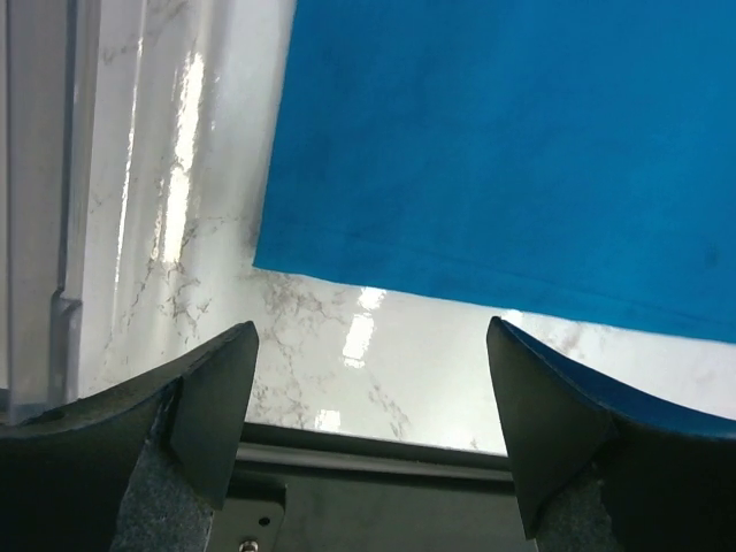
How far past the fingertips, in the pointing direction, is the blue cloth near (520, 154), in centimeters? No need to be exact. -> 9 cm
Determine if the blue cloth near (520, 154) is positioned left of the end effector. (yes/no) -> no
